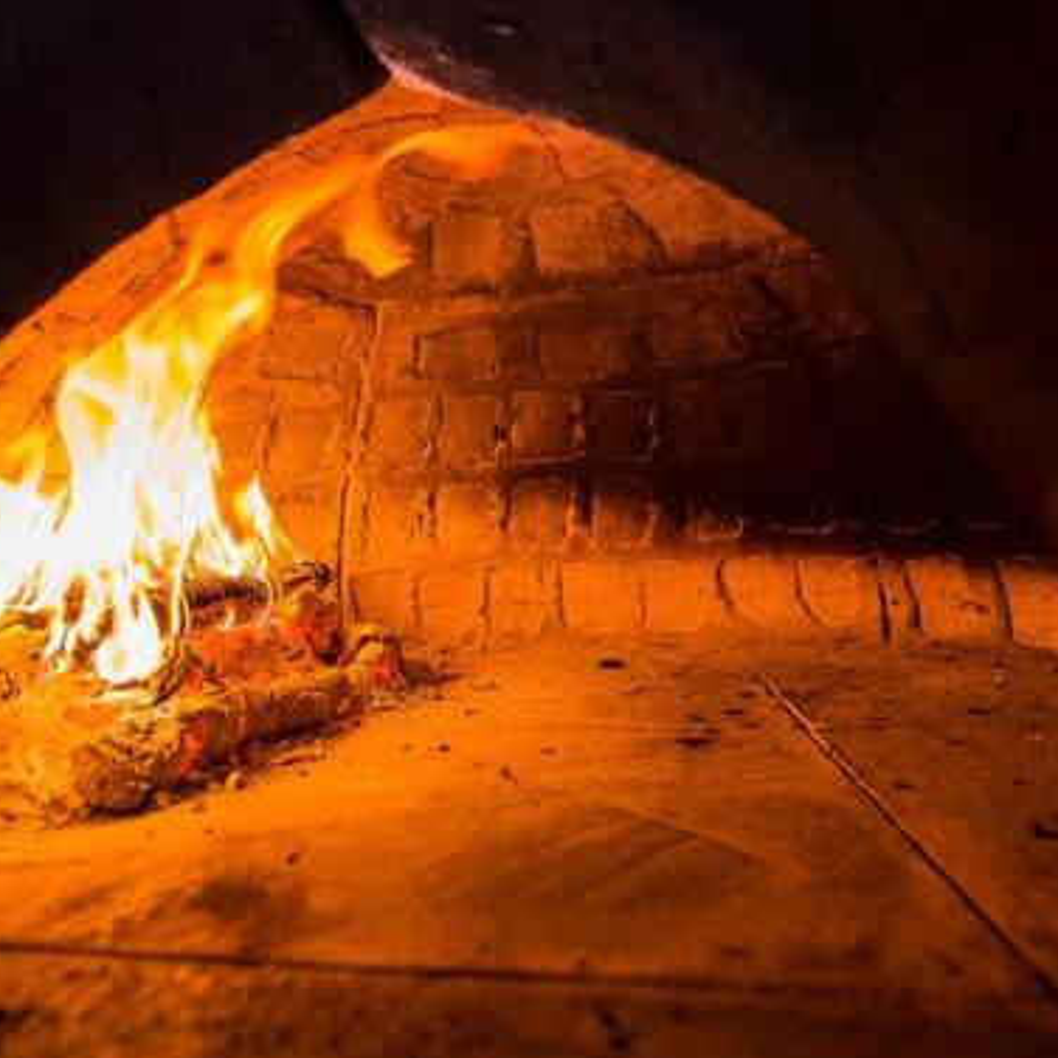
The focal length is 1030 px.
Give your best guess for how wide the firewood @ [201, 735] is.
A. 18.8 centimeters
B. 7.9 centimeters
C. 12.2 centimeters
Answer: B
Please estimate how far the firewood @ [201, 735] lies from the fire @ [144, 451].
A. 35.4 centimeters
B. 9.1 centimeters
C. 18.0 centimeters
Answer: A
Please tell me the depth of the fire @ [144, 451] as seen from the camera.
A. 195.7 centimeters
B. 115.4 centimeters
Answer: B
